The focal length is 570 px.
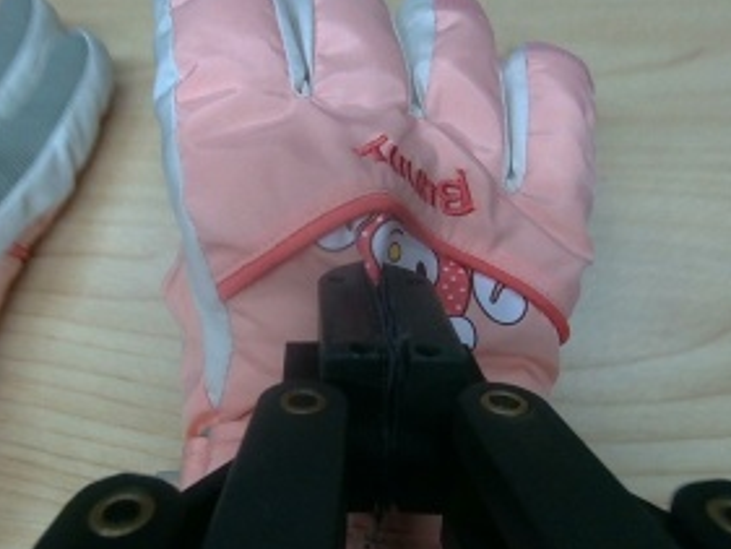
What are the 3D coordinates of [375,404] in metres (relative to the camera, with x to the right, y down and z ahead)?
(0.001, 0.019, 0.081)

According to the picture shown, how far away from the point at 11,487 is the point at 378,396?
141mm

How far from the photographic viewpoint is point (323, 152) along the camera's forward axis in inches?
4.59

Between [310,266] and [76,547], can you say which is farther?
[310,266]

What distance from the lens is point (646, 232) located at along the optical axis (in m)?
0.188

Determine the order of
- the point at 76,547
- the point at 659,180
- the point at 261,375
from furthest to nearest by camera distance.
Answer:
the point at 659,180, the point at 261,375, the point at 76,547

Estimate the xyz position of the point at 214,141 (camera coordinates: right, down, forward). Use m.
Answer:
(-0.032, -0.028, 0.119)

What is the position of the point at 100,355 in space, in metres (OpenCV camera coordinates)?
(-0.086, 0.026, 0.175)

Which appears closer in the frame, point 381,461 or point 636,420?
point 381,461

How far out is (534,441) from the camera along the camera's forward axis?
6.6 cm

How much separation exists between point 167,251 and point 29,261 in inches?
1.99

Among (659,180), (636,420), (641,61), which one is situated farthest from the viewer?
(641,61)

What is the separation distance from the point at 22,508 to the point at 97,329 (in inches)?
2.26

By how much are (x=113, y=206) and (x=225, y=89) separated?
0.324 feet

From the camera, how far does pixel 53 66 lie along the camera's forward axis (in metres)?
0.195

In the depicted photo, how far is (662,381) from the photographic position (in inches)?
6.61

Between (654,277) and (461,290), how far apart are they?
91 mm

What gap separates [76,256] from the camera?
0.621 ft

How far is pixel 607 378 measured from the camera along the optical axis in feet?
0.553

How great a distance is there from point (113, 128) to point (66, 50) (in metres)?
0.031

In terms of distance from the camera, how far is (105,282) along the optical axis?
18.5 cm

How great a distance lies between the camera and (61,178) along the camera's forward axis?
7.22 inches

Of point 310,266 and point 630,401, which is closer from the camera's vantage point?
point 310,266
